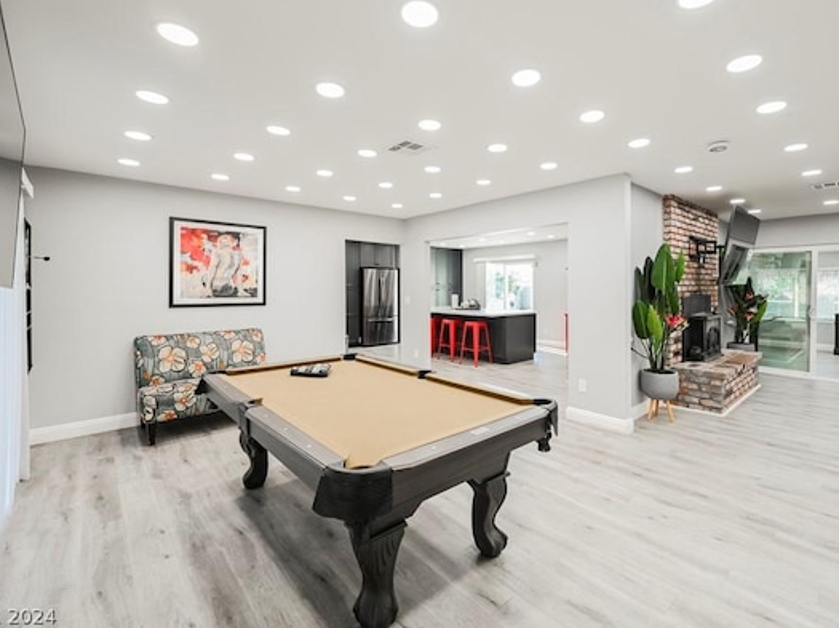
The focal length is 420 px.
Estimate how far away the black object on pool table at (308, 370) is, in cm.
302.1
